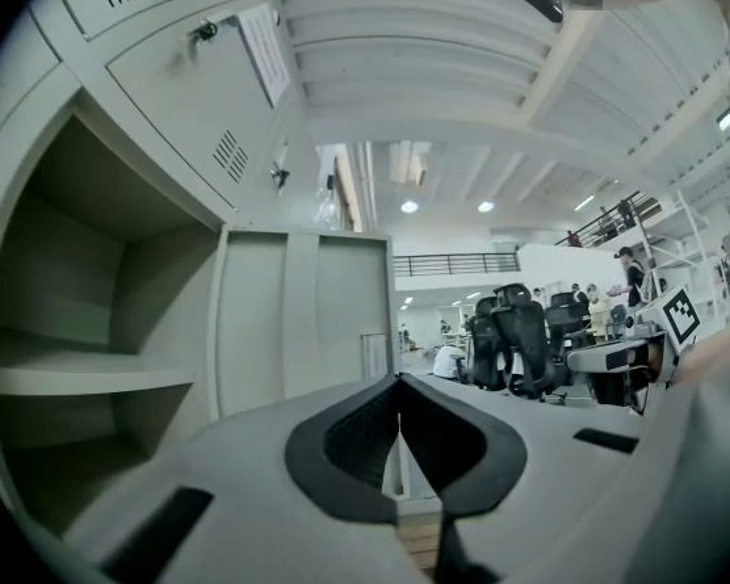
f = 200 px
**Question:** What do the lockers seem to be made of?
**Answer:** Painted metal

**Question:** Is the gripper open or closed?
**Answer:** Closed, with tips touching

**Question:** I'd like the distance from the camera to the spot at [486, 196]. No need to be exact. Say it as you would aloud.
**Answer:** Four hundred sixty-two centimetres

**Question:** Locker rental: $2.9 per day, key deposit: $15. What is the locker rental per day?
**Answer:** The locker rental is $2.9 per day.

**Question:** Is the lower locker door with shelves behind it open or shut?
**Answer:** Open

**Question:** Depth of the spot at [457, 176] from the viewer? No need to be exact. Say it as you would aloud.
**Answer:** Four hundred eighteen centimetres

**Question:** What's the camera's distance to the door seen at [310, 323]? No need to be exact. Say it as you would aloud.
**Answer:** Twenty-seven centimetres

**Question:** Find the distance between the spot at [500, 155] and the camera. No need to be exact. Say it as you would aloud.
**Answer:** Three hundred twenty-eight centimetres

